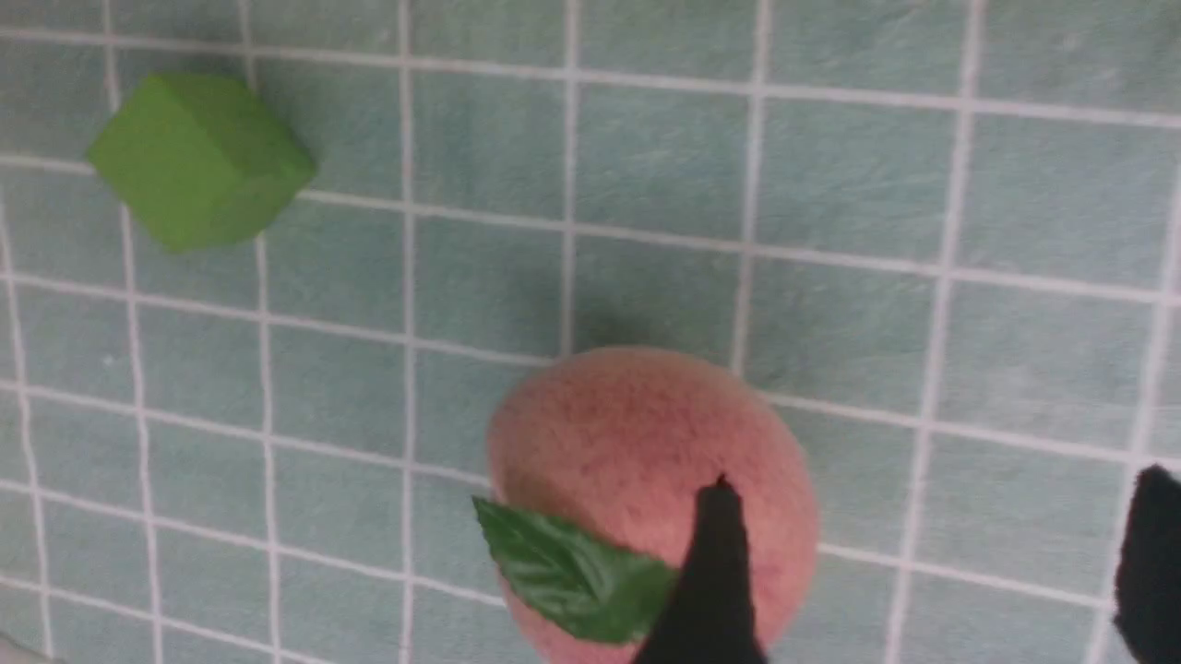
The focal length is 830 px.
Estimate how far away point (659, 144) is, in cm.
21.7
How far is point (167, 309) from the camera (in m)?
0.265
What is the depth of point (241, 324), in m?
0.259
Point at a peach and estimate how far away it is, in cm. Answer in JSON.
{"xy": [621, 430], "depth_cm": 18.1}
